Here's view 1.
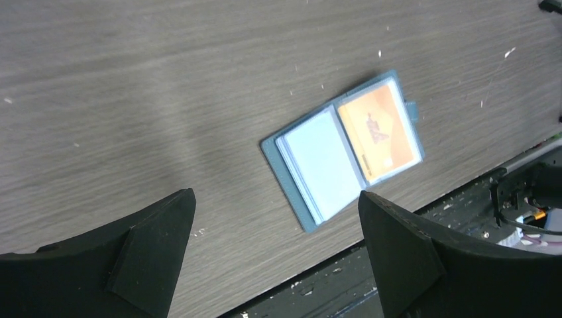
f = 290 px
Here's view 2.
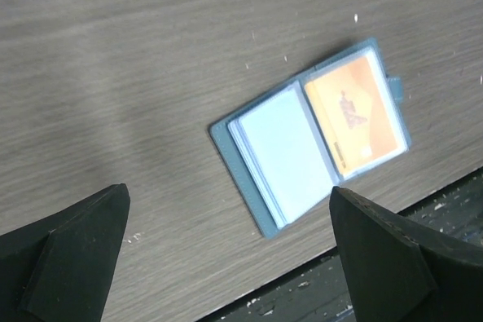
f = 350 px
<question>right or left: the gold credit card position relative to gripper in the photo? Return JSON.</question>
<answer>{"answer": "right"}</answer>
